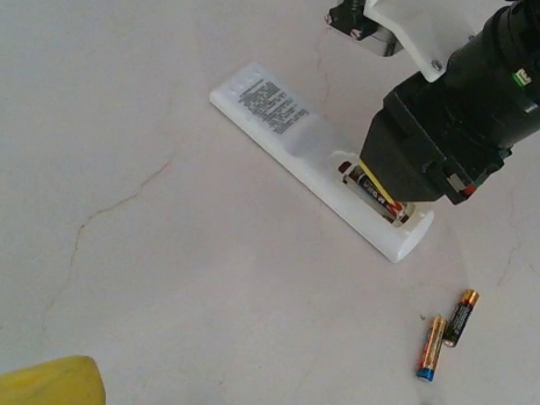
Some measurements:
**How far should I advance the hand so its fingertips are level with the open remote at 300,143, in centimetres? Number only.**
24.1

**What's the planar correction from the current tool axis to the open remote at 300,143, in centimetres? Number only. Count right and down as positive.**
[-1.9, 2.7]

